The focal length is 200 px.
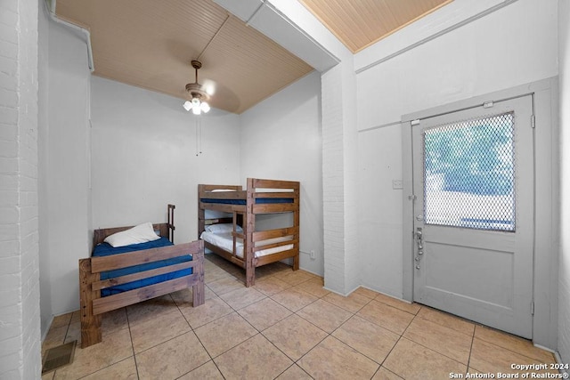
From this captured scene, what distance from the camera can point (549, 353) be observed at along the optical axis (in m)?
1.58

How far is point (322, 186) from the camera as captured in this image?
2.91 m

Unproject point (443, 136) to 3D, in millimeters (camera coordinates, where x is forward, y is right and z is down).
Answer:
(2139, 1668, -564)

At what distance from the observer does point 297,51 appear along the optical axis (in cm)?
240

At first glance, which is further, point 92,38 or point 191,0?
point 92,38

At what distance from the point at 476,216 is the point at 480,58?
1.50m

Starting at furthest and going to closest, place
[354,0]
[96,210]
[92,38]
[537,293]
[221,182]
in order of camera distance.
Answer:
1. [221,182]
2. [96,210]
3. [92,38]
4. [354,0]
5. [537,293]

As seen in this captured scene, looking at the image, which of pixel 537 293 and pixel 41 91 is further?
pixel 41 91

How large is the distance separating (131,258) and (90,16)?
8.54 feet

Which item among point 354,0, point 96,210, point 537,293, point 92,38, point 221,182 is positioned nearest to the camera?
point 537,293

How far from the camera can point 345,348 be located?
1.69 m

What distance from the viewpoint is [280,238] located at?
3.24m

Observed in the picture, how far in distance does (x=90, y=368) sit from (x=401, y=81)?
3942 mm

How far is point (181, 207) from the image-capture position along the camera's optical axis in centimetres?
405

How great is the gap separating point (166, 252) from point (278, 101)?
3161 mm

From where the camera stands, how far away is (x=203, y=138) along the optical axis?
4332 mm

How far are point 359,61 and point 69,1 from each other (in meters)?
3.23

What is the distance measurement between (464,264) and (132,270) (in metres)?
3.37

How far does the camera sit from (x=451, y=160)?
82.1 inches

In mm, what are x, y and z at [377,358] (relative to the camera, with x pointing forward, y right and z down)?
(1587, 722, 1318)

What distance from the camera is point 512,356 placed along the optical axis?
5.14 ft

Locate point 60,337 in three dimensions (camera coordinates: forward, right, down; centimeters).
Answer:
(184, -205, 135)

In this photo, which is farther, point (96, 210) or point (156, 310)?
point (96, 210)
